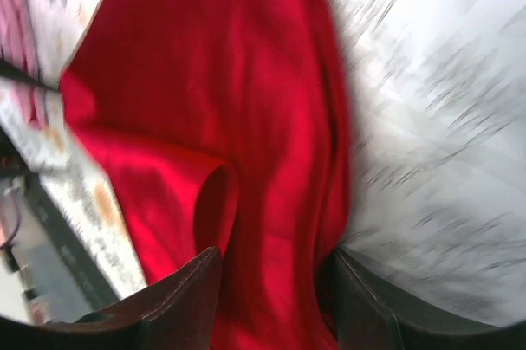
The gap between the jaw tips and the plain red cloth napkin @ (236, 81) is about 3 in.
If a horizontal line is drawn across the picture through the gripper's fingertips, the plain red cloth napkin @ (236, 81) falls above it.
